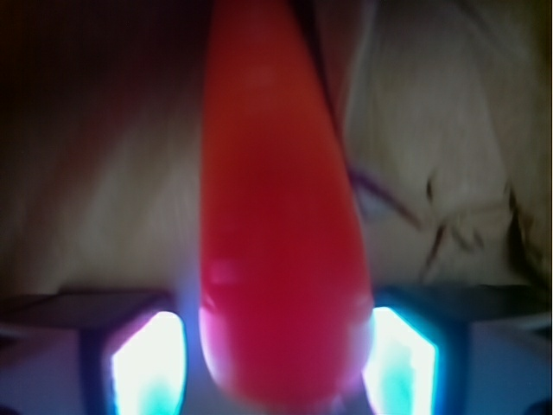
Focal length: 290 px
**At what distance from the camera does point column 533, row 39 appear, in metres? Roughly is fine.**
0.07 m

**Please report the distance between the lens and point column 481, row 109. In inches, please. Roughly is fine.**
3 in

